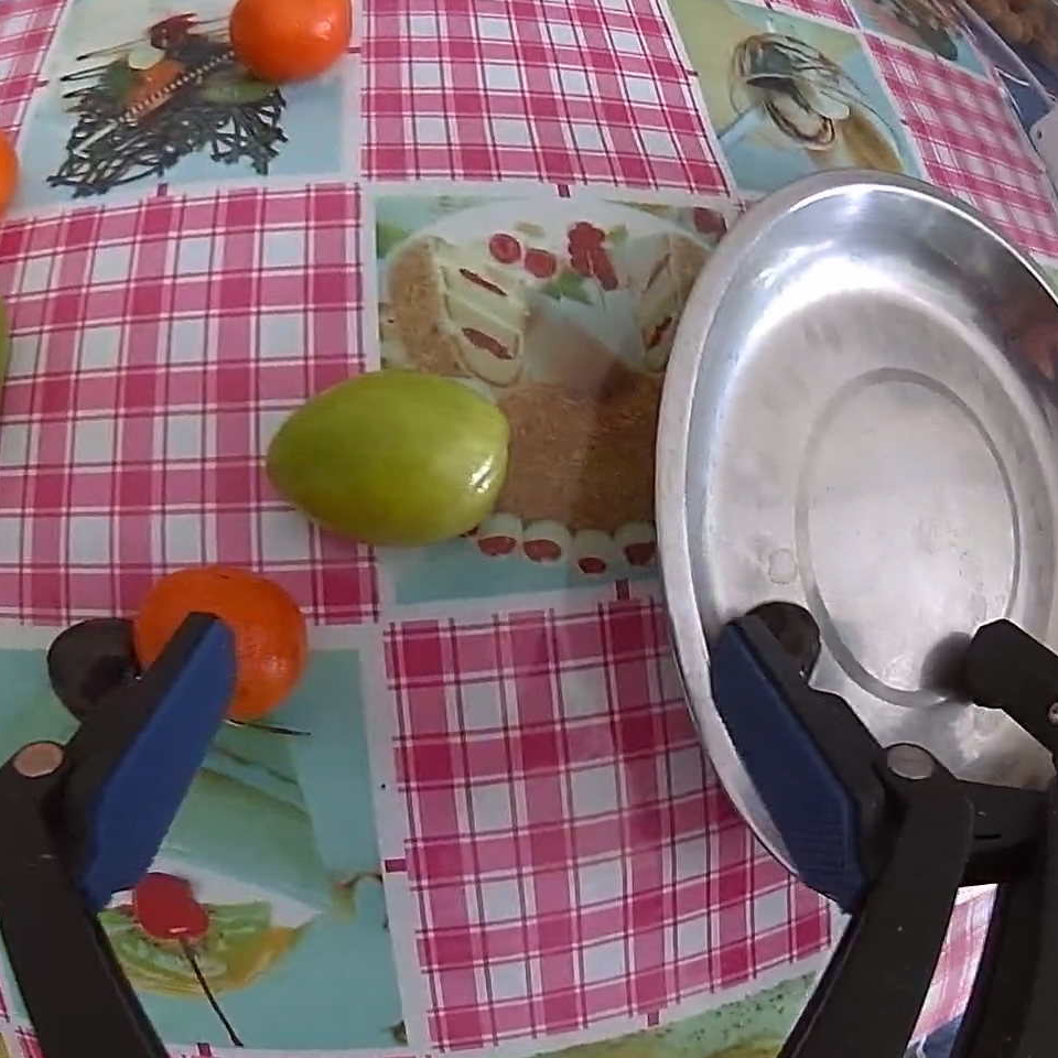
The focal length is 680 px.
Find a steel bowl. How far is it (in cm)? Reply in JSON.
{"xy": [893, 444], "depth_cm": 19.5}
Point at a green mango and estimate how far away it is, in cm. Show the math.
Location: (390, 459)
Opposite edges: (279, 429), (501, 483)
Apparent size = √((501 - 279)² + (483 - 429)²) = 228 px
Actual size ≈ 5.0 cm
Distance = focal length · actual size / apparent size = 680 · 5.0 / 228 = 14.9 cm
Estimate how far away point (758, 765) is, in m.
0.088
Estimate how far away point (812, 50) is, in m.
0.248
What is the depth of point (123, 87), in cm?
19.3
